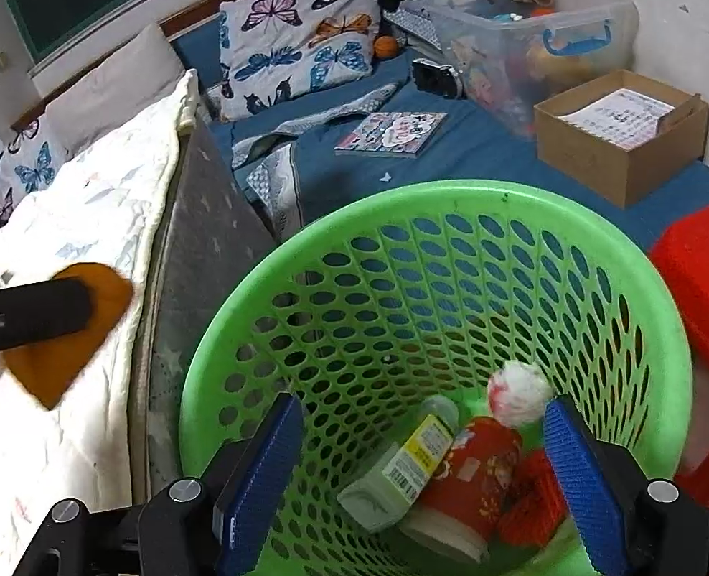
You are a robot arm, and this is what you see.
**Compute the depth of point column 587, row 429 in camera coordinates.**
about 9.2 cm

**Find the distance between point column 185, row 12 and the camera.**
about 155.8 cm

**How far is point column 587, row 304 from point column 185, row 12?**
about 199.5 cm

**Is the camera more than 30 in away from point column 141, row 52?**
yes

